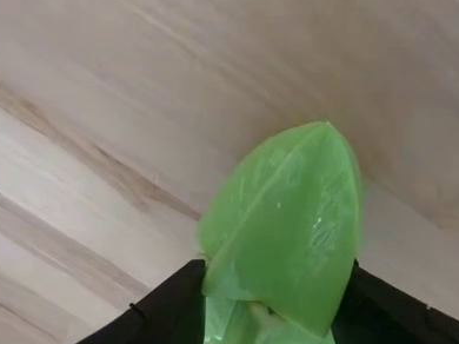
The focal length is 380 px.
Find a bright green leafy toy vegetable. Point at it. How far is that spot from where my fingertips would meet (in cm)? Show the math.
Where the fingertips would meet: at (264, 274), depth ≈ 10.9 cm
Bright green leafy toy vegetable: at (280, 223), depth ≈ 8.5 cm
Ahead = object depth - fingertip depth = 8.5 - 10.9 = -2.4 cm
Right of the fingertips ≈ 0.1 cm
Down from the fingertips ≈ -1.5 cm
Distance = √(ahead² + right² + down²) = √((-2.4)² + 0.1² + (-1.5)²) = 2.8 cm
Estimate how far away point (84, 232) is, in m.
0.16
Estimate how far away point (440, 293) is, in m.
0.13
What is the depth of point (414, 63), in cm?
9.9
